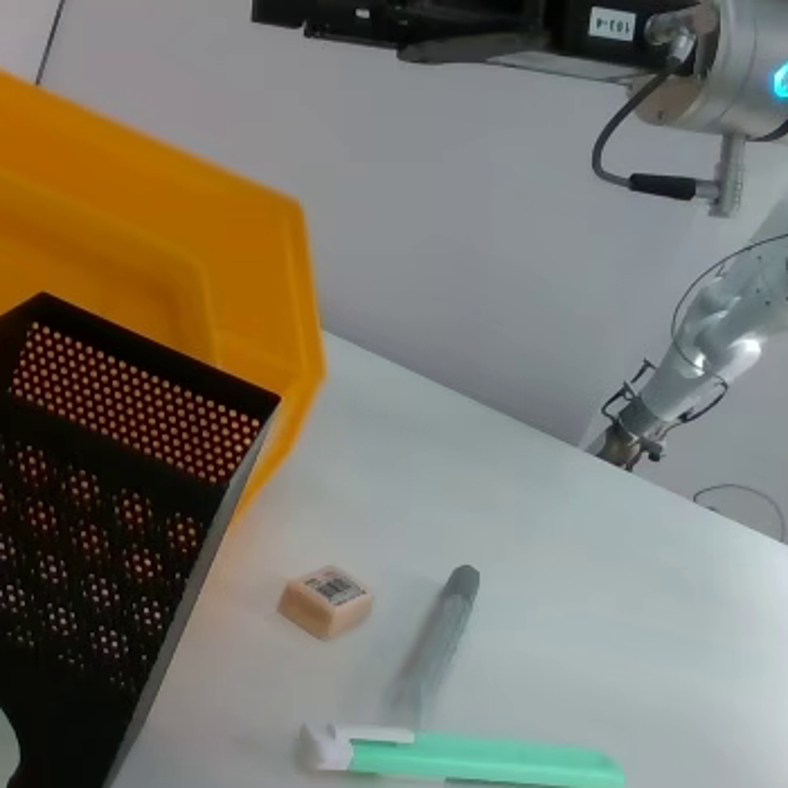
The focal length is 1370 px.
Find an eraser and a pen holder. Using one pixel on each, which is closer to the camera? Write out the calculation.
Eraser: pixel (327, 600), depth ≈ 48.7 cm
Pen holder: pixel (77, 460), depth ≈ 30.3 cm
Compare the depths: 30.3 < 48.7
Closer to the camera: pen holder
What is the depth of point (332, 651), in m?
0.481
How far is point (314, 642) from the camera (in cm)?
48.1
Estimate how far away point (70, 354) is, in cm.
37.1
